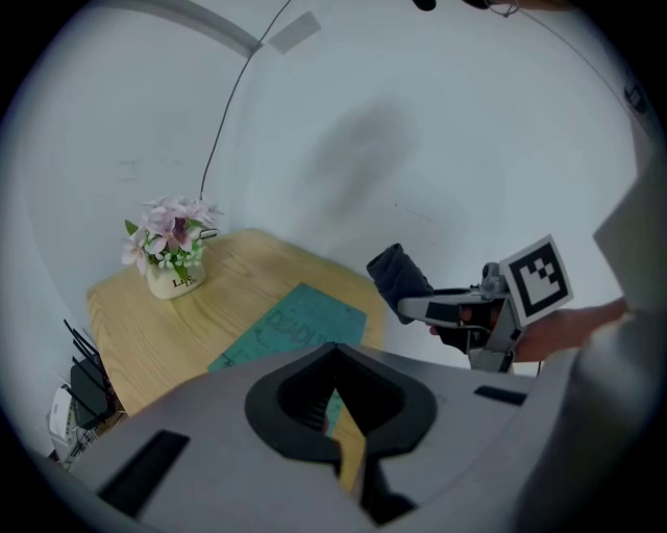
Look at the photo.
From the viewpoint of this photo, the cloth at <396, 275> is 18.3 centimeters away.
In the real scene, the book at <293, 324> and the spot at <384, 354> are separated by 19.6 centimeters, point to point.
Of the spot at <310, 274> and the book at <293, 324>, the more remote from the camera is the spot at <310, 274>.
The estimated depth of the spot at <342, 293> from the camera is 42.9 centimeters.
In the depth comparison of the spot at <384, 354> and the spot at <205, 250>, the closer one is the spot at <384, 354>.
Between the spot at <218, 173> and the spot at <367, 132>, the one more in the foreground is the spot at <367, 132>.
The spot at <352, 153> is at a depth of 41.6 centimeters.
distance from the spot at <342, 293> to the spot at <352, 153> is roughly 41.9 centimeters
